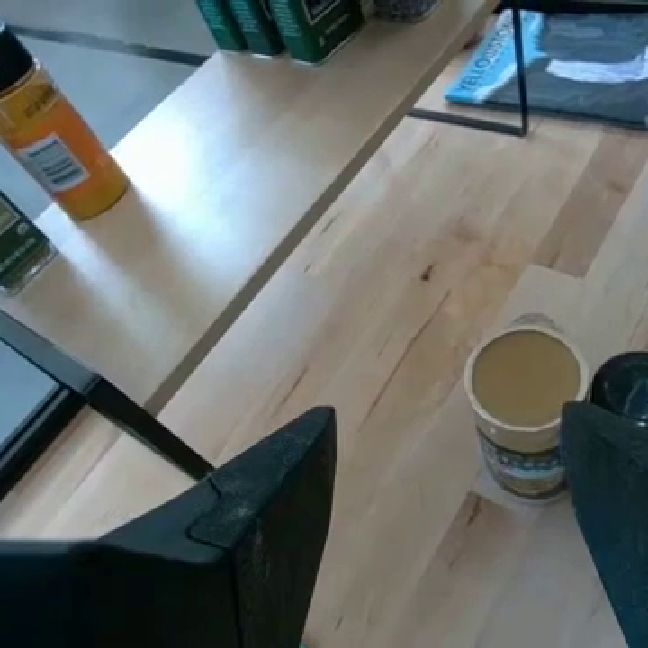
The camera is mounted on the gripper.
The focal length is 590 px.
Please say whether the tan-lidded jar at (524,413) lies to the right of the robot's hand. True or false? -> true
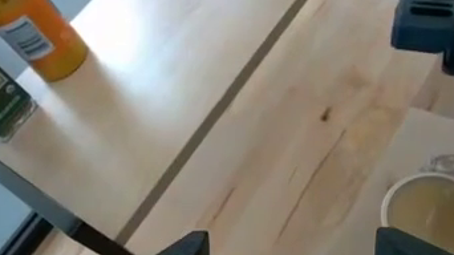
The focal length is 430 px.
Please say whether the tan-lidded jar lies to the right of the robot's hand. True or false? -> true
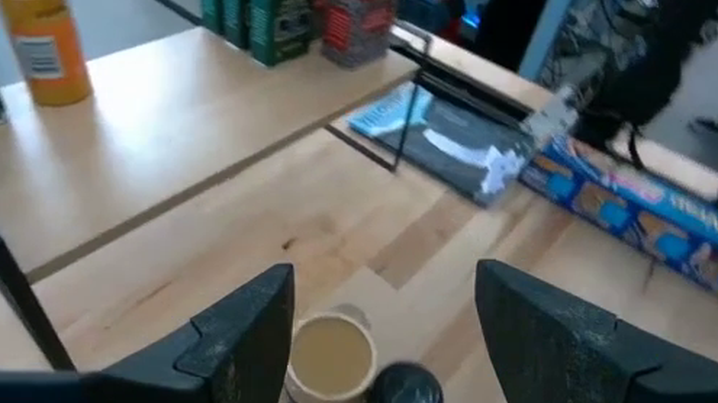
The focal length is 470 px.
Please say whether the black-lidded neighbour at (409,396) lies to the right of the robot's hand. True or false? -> true
